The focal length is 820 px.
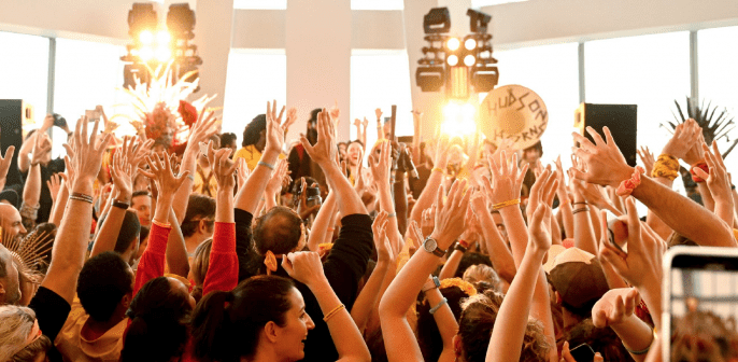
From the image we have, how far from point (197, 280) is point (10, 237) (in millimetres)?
1544

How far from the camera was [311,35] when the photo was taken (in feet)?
35.8

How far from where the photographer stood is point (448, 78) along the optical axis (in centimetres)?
907

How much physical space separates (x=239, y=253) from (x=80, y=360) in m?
0.71

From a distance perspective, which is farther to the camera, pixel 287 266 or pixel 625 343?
pixel 287 266

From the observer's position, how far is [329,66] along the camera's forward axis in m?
10.9

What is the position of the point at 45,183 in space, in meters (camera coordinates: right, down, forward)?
(-2.55, 0.02, 6.36)

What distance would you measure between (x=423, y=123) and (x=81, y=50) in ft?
16.2

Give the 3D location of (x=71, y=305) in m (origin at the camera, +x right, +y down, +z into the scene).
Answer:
(-0.92, 0.39, 2.50)

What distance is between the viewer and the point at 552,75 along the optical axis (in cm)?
1216

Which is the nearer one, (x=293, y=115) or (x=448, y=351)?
(x=448, y=351)

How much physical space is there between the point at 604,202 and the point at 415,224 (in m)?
0.71

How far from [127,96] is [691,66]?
7789mm

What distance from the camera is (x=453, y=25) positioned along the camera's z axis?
1138 centimetres

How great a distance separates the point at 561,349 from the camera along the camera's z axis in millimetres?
2491

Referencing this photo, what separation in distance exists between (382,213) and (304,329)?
75 centimetres

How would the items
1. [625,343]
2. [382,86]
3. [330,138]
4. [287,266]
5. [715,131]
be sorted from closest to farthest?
[625,343] < [287,266] < [330,138] < [715,131] < [382,86]

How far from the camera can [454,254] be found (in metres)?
3.21

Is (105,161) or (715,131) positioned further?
(715,131)

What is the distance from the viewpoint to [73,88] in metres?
11.5

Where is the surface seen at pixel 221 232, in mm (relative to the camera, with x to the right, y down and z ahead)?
(-474, 164, 2609)

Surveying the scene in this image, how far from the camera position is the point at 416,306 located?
260 cm

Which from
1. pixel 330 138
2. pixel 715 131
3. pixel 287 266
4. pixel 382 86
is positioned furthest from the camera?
pixel 382 86
